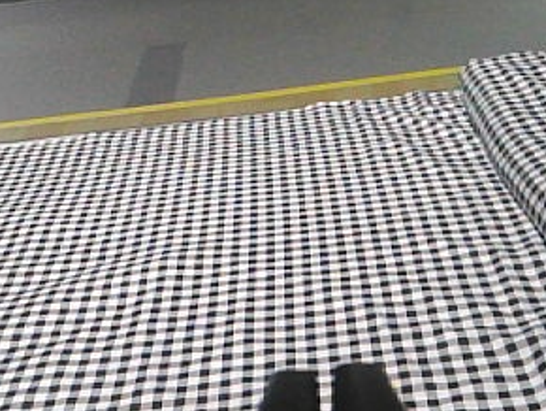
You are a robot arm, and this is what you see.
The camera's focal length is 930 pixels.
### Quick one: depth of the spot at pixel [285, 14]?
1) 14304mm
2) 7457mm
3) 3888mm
3)

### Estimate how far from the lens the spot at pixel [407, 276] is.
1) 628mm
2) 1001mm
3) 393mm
2)

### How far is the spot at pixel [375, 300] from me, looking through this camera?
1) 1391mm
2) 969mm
2)

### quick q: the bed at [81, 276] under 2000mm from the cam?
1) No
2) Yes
2)

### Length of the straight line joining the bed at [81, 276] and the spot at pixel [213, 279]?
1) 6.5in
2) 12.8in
1)

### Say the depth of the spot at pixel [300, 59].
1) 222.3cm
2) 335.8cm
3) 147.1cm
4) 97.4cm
2)

